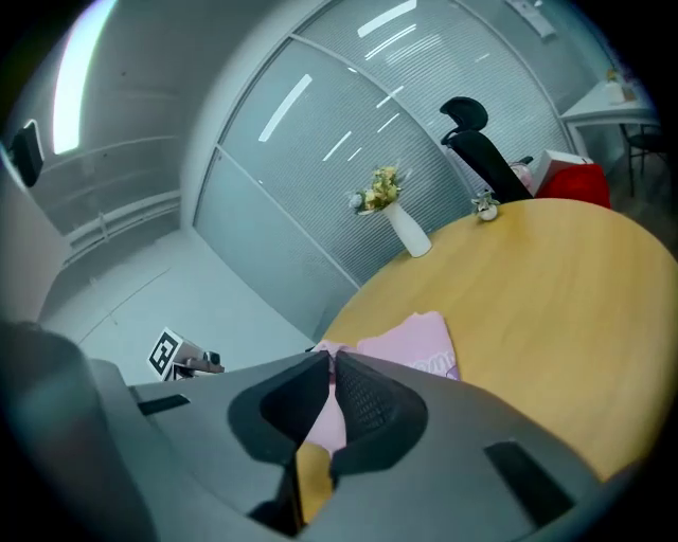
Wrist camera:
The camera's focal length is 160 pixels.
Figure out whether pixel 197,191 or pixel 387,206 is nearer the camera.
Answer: pixel 387,206
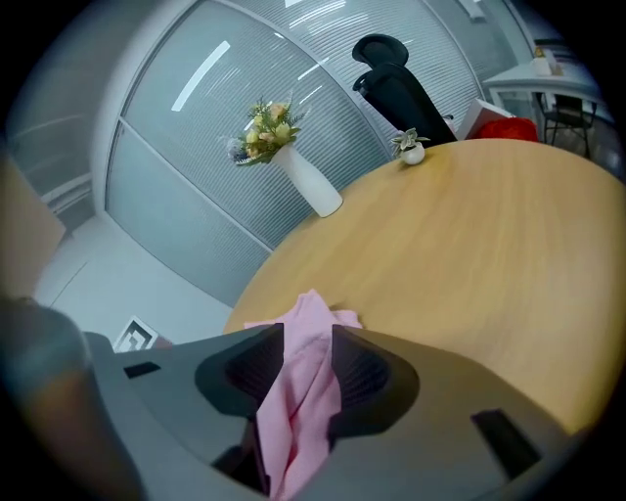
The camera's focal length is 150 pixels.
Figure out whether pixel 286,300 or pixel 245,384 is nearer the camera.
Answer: pixel 245,384
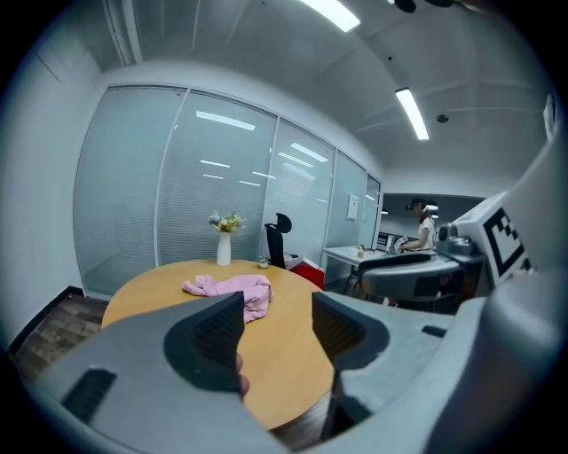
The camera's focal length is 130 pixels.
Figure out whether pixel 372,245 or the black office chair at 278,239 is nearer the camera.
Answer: the black office chair at 278,239
